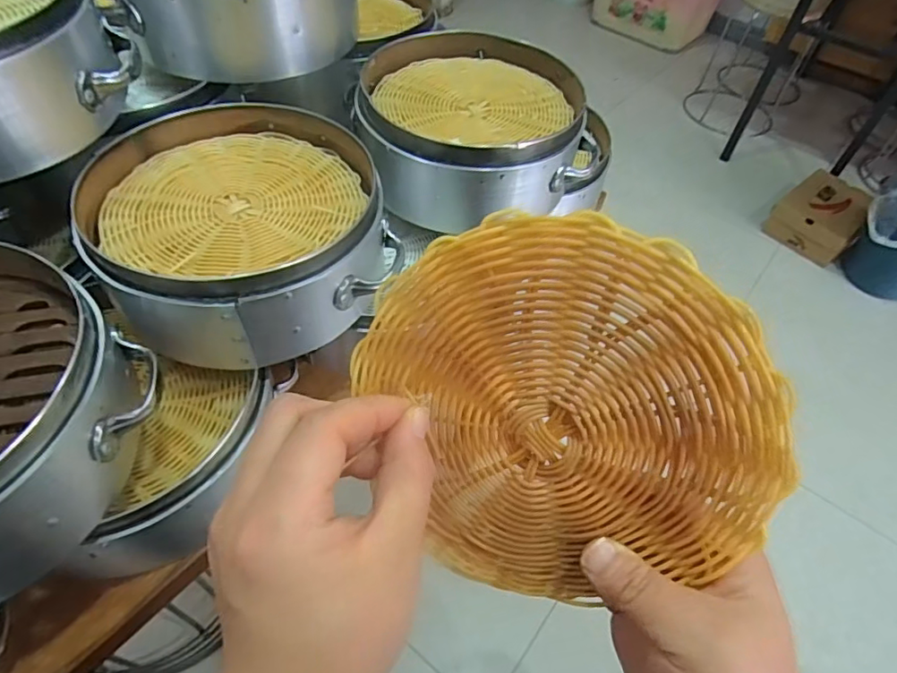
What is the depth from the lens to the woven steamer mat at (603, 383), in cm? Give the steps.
Opposite edges: (350, 389), (791, 389)
Actual size across the line of sight ~ 17.6 cm
Size in pixels = 791 - 350 = 441 px
Focal length ~ 550 px
Depth = focal length * actual size / size in pixels = 550 * 17.6 / 441 = 22.0 cm
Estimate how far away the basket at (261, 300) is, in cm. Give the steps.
Opposite edges: (72, 240), (402, 242)
Actual size across the line of sight ~ 24.5 cm
Size in pixels = sqrt((402 - 72)**2 + (242 - 240)**2) = 330 px
Depth = focal length * actual size / size in pixels = 550 * 24.5 / 330 = 40.8 cm
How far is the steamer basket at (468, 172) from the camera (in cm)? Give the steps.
Opposite edges: (363, 143), (605, 143)
Actual size across the line of sight ~ 21.9 cm
Size in pixels = 605 - 363 = 242 px
Depth = focal length * actual size / size in pixels = 550 * 21.9 / 242 = 49.8 cm
